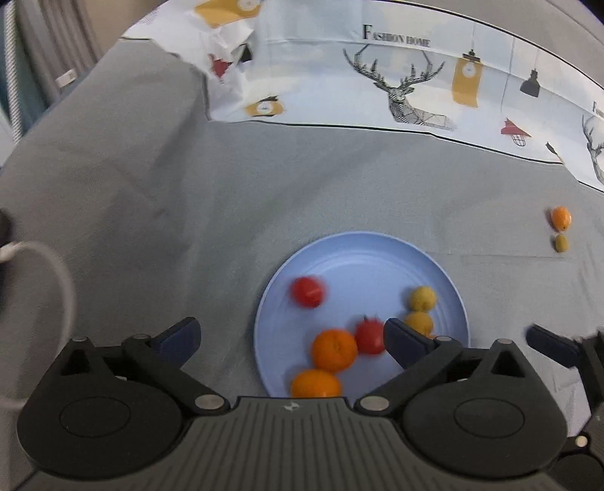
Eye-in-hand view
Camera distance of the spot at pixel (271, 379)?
Approximately 20.8 cm.
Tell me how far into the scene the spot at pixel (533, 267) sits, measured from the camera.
Approximately 27.1 cm.
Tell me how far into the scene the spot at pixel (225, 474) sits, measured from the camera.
Approximately 3.8 cm.
